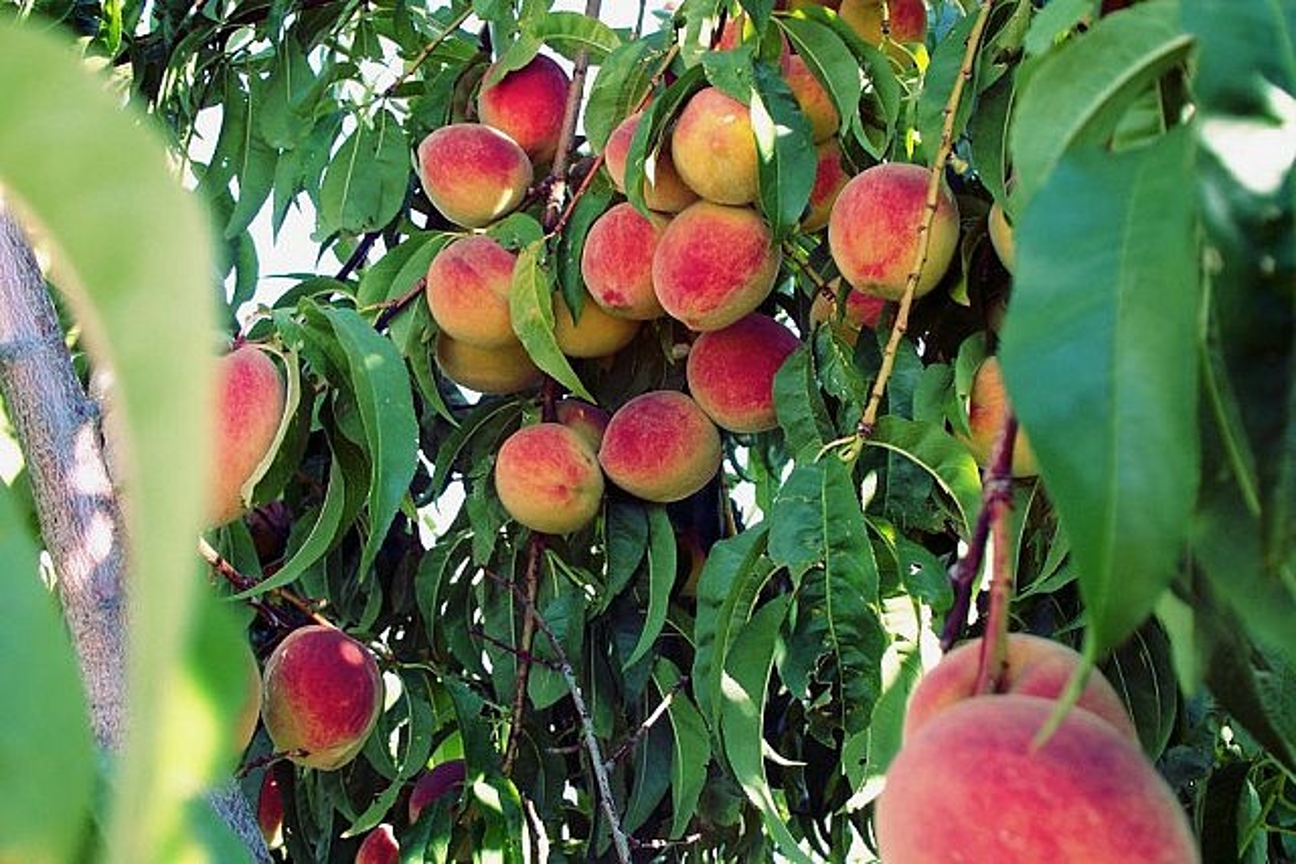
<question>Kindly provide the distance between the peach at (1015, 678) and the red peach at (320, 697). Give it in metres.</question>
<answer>approx. 0.584 m</answer>
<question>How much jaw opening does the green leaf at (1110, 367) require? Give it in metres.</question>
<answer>approx. 0.044 m</answer>
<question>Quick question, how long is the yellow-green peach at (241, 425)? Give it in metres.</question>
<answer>approx. 0.077 m</answer>
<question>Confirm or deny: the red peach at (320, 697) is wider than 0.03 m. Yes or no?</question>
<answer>yes</answer>
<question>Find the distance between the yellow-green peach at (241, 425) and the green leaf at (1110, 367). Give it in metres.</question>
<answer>approx. 0.546 m</answer>
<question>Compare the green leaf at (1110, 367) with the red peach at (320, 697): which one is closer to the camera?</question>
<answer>the green leaf</answer>
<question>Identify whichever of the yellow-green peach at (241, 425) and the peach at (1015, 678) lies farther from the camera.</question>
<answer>the yellow-green peach</answer>
